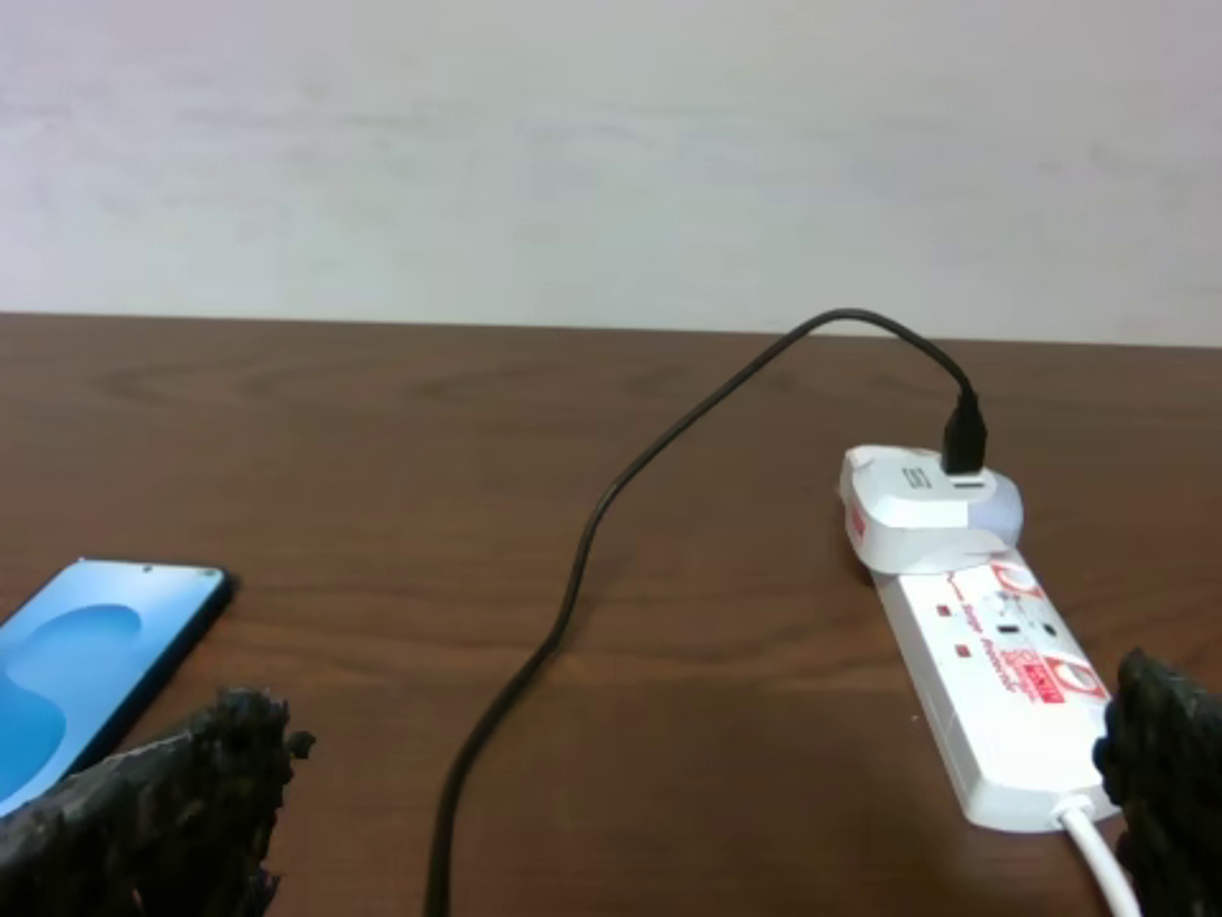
Input: If the camera panned right, would the white adapter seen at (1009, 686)'s distance from the centre of the view grow?
Output: No
Input: Trimming the picture from its right side, which would disappear sooner: the phone or the white adapter?
Output: The white adapter
Input: Splitting the image down the middle, would the left piece hold more or less of the phone than the right piece?
Output: More
